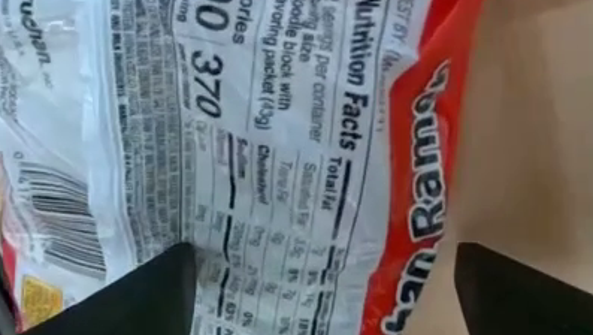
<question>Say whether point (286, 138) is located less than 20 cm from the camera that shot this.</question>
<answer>yes</answer>
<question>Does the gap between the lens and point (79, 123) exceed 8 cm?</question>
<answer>yes</answer>
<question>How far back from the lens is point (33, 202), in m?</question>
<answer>Around 0.116 m.</answer>
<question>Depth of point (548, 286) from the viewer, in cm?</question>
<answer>Looks like 8.3 cm.</answer>
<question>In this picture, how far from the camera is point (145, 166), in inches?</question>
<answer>4.0 in.</answer>
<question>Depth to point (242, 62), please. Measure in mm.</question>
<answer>87 mm from the camera.</answer>
